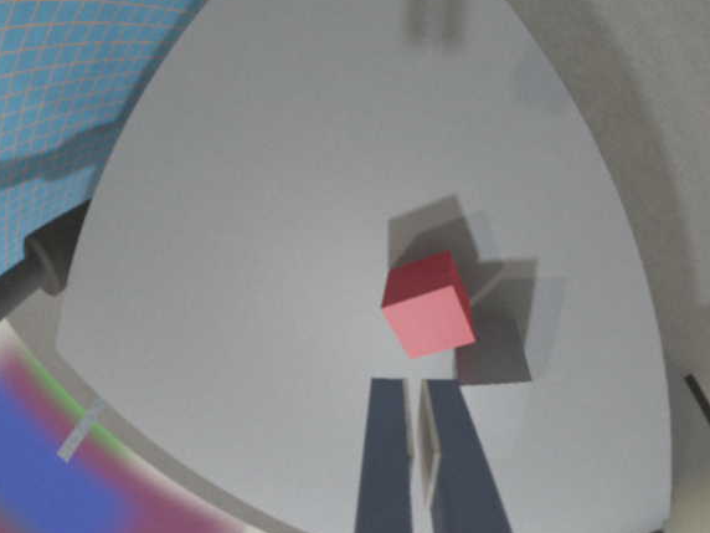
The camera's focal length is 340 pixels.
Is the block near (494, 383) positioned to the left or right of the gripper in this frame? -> That's right.
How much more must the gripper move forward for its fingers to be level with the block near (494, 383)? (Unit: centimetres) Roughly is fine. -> 8 centimetres more.
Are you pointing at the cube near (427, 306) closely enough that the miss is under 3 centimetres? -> yes
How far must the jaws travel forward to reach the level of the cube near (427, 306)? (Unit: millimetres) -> Something like 87 millimetres.
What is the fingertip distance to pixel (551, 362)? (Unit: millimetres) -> Pixel (551, 362) is 206 millimetres away.
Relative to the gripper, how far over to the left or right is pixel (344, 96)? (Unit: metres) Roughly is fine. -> Approximately 0.03 metres to the left.
